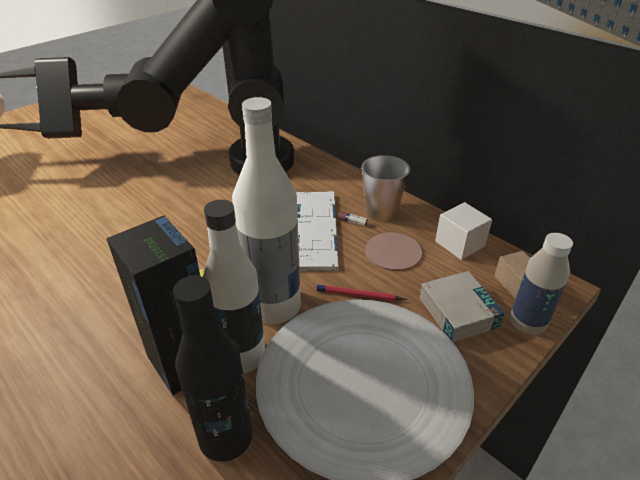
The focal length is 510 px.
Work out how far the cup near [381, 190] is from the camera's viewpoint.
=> 816 mm
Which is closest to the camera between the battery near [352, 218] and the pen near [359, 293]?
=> the pen
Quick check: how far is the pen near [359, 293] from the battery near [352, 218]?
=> 171 mm
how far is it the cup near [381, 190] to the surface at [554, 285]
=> 302 mm
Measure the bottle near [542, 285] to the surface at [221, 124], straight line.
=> 784 mm
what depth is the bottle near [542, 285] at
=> 624 mm
